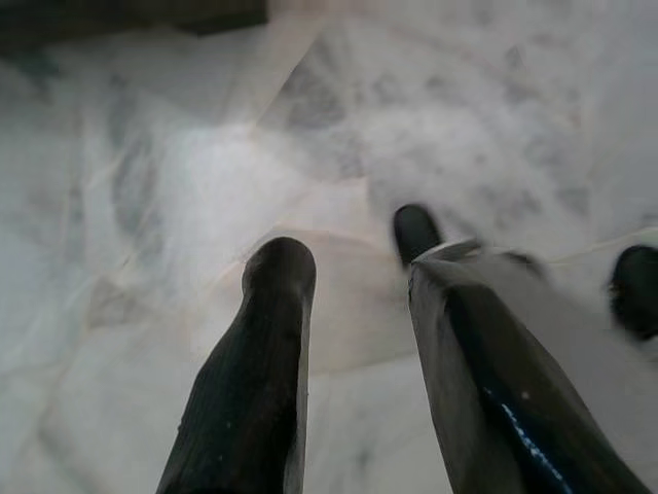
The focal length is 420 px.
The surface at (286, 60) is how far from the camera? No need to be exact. That's 624 mm.
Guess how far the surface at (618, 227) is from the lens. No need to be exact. Somewhere near 587 mm.
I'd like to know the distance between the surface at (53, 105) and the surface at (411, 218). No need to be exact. Around 633 mm, point to point.
